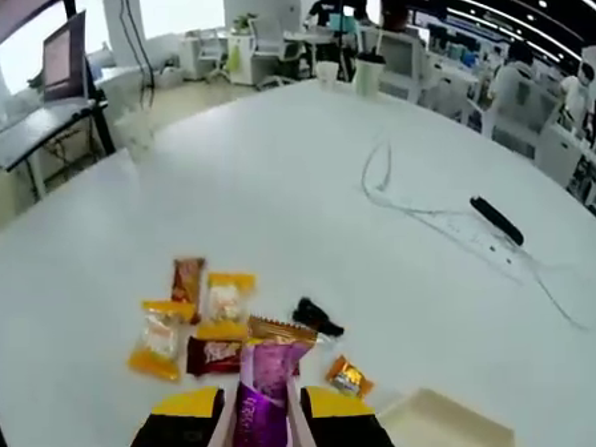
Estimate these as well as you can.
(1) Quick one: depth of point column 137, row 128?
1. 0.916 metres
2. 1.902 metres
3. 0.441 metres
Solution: 3
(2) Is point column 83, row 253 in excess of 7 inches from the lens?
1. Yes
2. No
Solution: 1
